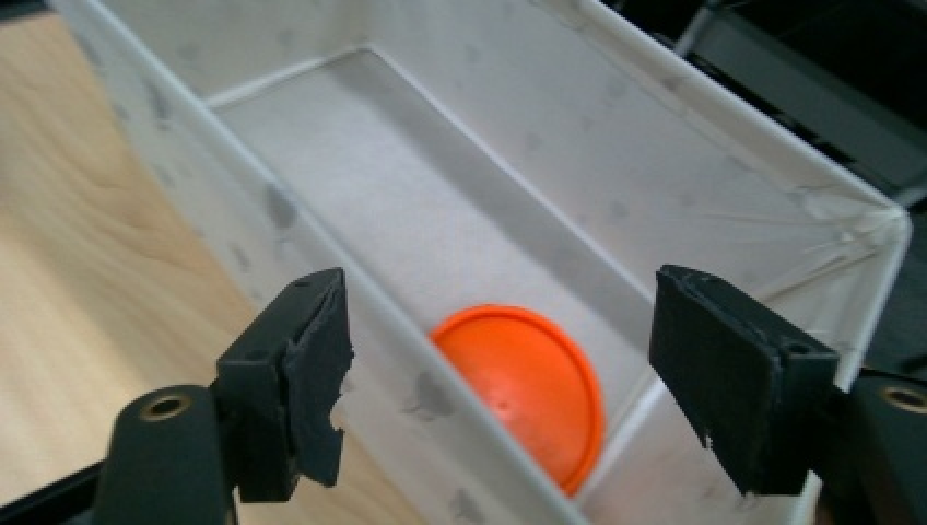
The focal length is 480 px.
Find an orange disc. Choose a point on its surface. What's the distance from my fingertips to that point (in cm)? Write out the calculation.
Where the fingertips would meet: at (500, 290), depth ≈ 11.2 cm
Orange disc: at (517, 357), depth ≈ 36.2 cm
Forward = object depth - fingertip depth = 36.2 - 11.2 = 25.0 cm
Right of the fingertips ≈ 3.3 cm
Down from the fingertips ≈ 6.6 cm
Total distance = sqrt(forward^2 + right^2 + down^2) = sqrt(25.0^2 + 3.3^2 + 6.6^2) = 26.1 cm
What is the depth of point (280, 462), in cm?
6.8
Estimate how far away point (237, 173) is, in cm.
20.0
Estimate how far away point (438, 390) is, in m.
0.169
